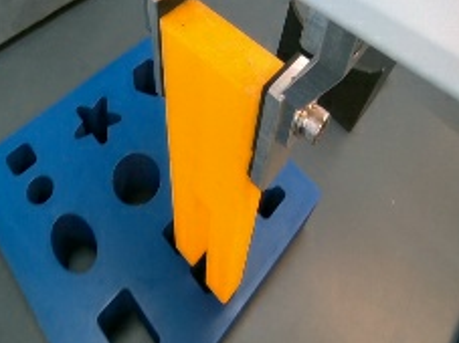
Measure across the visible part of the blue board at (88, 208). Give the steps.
Real size ≈ 22.7 cm
Edges: (6, 139), (227, 325)
Size in the image = √((227 - 6)² + (325 - 139)²) = 289 px
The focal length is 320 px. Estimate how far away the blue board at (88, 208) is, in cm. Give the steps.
Depth = focal length · real size / size in the image = 320 · 22.7 / 289 = 25.1 cm
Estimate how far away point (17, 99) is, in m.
0.367
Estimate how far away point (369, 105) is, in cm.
38.4
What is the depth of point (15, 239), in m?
0.246
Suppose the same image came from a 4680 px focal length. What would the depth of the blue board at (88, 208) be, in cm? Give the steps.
Depth = focal length · real size / size in the image = 4680 · 22.7 / 289 = 367.6 cm
